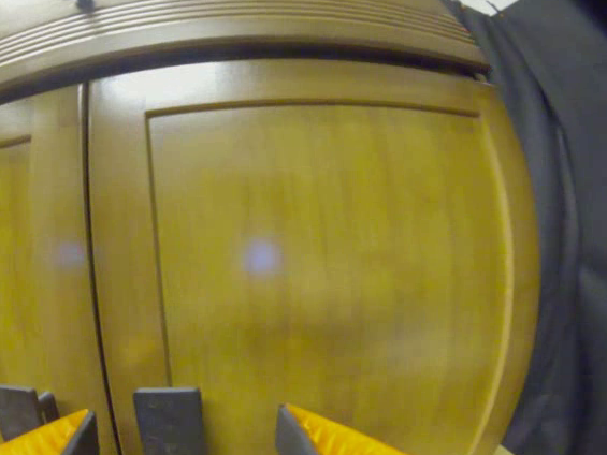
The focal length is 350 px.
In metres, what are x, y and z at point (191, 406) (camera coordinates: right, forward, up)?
(-0.046, 0.132, -0.093)

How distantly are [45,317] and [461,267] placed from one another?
0.238m

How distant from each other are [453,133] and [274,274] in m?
0.152

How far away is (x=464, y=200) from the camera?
19.6 centimetres

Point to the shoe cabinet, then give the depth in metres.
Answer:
(181, 231), 0.160 metres

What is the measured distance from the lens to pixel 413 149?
19.1 centimetres

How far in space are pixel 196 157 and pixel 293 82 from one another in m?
0.075

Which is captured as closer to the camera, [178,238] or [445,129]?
[178,238]

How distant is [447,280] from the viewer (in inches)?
7.43

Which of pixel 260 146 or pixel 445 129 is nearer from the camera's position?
pixel 260 146

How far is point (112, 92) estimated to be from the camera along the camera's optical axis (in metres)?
0.158

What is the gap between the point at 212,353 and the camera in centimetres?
15.7

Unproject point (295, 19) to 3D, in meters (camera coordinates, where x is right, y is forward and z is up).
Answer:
(0.010, 0.180, 0.146)

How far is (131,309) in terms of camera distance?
0.150m

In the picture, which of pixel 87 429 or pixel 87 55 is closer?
pixel 87 429

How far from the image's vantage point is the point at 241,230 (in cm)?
16.6

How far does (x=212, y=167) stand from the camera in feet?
0.544

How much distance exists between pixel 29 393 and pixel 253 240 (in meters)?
0.139
